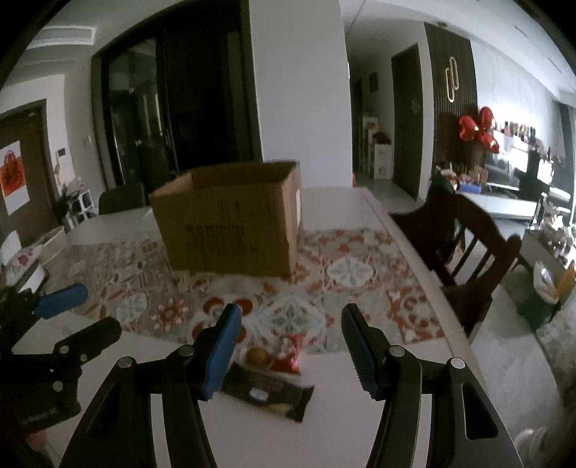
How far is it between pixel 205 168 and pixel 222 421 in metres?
0.429

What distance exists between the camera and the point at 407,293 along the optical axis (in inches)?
11.38

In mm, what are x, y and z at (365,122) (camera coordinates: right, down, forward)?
(1293, -2180, 3253)

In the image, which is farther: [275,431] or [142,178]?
[142,178]

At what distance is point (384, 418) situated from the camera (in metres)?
0.045

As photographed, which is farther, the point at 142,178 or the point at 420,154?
the point at 420,154

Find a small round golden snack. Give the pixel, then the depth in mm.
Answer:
(257, 355), 215 mm

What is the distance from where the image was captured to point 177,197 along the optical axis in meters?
0.292

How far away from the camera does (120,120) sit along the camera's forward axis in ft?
4.172

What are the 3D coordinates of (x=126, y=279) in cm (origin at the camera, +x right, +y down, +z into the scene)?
(-34.0, 6.5, 36.4)

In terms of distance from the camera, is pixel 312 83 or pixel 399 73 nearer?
pixel 312 83

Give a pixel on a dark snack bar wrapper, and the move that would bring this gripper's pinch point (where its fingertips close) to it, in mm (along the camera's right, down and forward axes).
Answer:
[270, 391], offset (-21, 101, 52)

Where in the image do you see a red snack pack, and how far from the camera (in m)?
(288,356), 0.207 m

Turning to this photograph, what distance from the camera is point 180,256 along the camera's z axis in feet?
1.185

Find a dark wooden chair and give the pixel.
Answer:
[464,252]

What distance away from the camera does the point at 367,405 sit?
167 mm

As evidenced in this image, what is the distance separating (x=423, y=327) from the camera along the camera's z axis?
9.21 inches

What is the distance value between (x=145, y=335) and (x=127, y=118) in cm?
200.9

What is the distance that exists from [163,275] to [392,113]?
3.686 meters

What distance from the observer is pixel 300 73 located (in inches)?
41.93

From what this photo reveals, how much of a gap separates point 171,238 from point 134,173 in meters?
1.855
